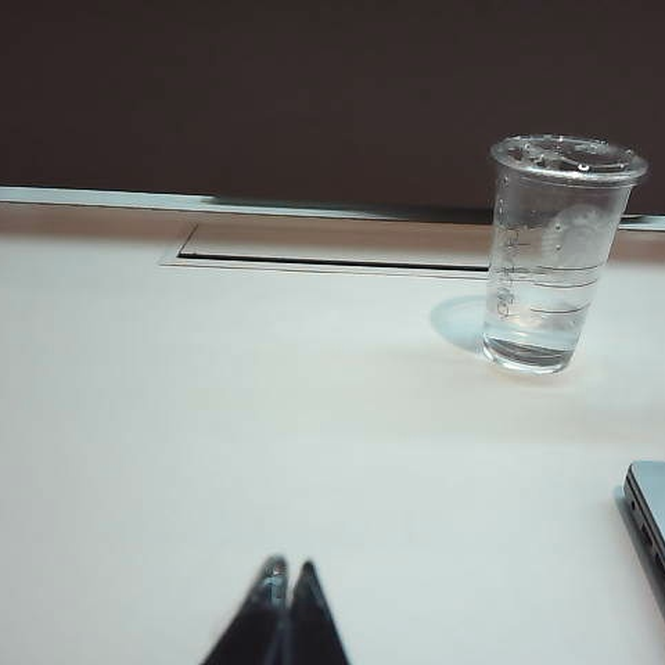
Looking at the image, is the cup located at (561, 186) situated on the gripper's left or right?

right

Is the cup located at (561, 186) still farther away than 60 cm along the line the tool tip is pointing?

nope

